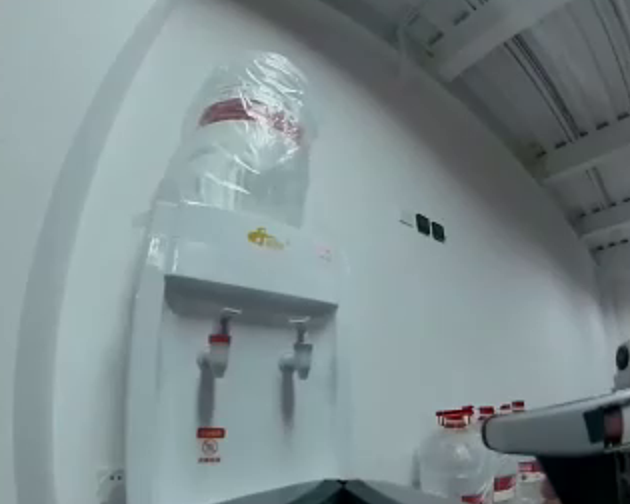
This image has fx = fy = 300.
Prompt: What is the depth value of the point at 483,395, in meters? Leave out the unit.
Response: 1.269

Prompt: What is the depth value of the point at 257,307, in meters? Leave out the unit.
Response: 0.407

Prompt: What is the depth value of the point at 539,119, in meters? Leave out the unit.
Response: 2.537

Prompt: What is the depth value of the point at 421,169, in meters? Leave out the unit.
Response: 1.601

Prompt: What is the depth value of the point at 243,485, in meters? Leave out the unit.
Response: 0.297

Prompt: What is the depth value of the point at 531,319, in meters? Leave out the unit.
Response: 1.864

